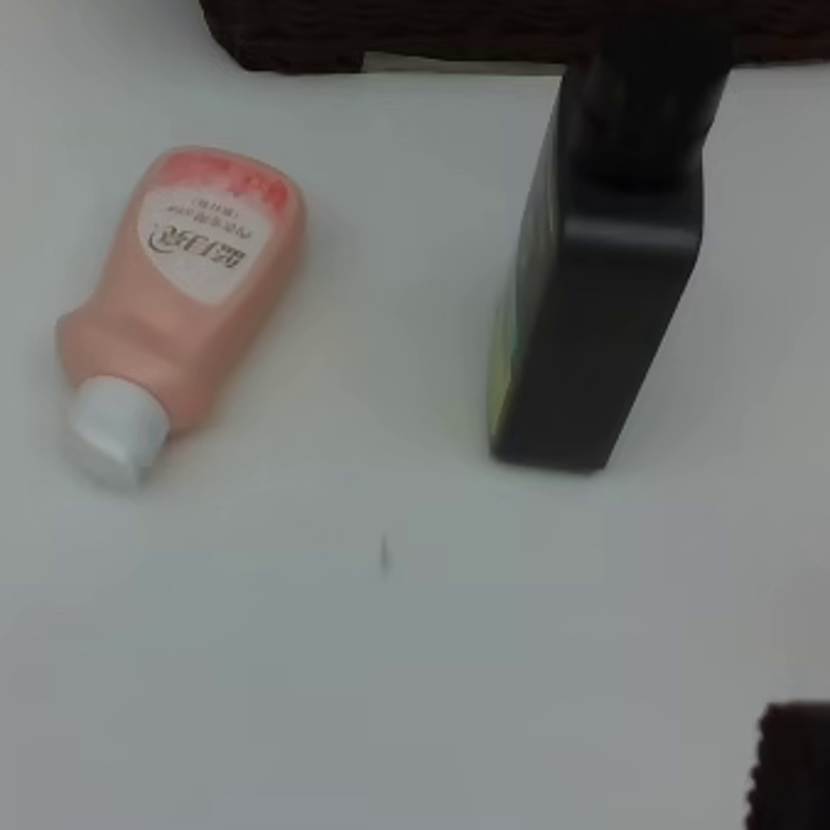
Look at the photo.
**Question:** If the jaws kept going straight ahead, would they pass within 0.05 metres of the tube?
[a] Yes
[b] No
**Answer:** [b] No

**Question:** After going 0.13 metres forward, am I still short of the tube?
[a] Yes
[b] No
**Answer:** [a] Yes

